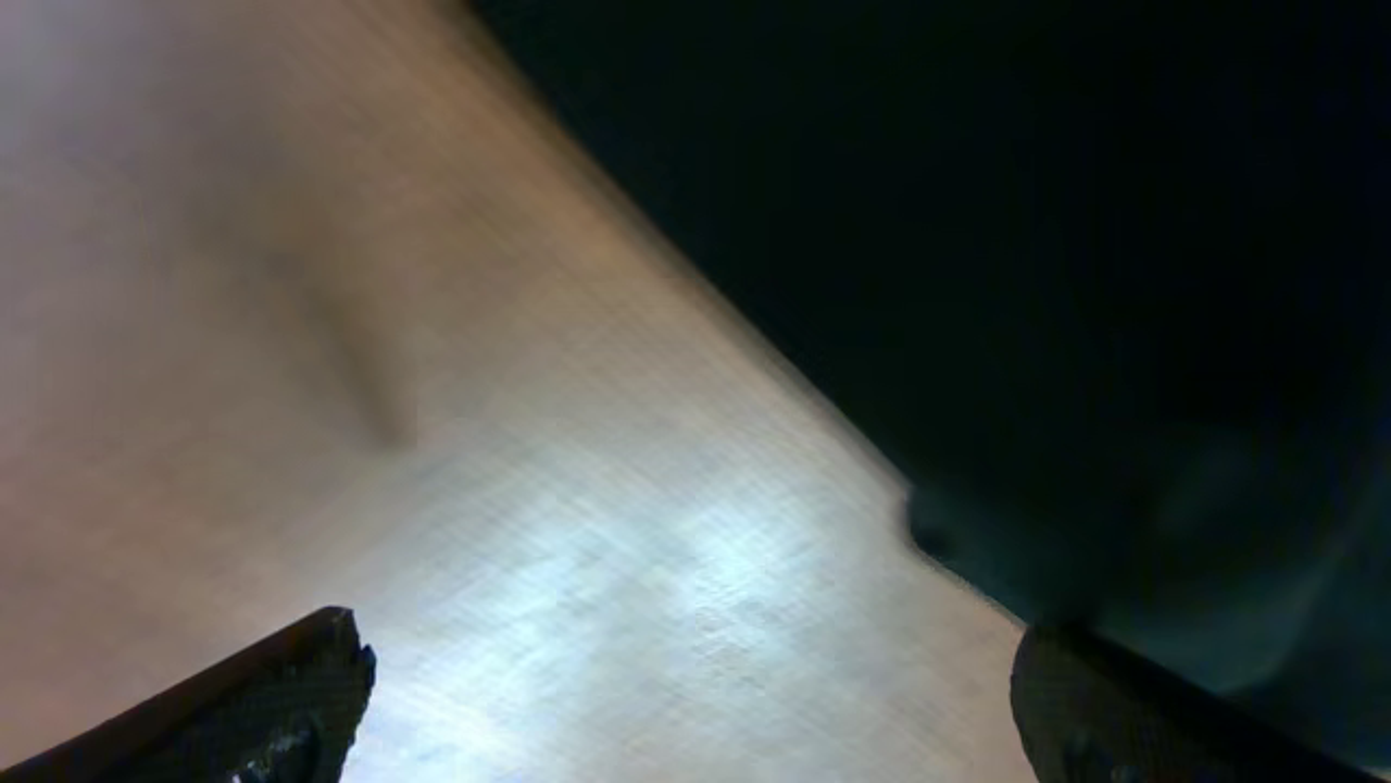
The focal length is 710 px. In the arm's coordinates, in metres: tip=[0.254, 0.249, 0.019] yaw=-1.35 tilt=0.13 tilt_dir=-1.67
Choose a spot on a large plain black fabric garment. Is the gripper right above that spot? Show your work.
Large plain black fabric garment: pixel (1026, 205)
Spot straight below the gripper: (668, 517)
Offset right in the image ≈ 0.052 m
Offset up in the image ≈ 0.052 m
Image right, in the arm's axes = (cos(yaw), sin(yaw)) = (cos(-1.35), sin(-1.35)) = (0.219, -0.976)
Image up, in the arm's axes = (-sin(yaw), cos(yaw)) = (0.976, 0.219)
Move = offset right · image right + offset up · image up = 0.052 · (0.219, -0.976) + 0.052 · (0.976, 0.219) = (0.062, -0.039) m
Goal = tip + move = (0.254, 0.249) + (0.062, -0.039) = (0.316, 0.210) m
Distance to move = √(0.062² + (-0.039)²) = 0.073 m
Lined up (within 0.02 m)? 0.073 ≥ 0.02, so no
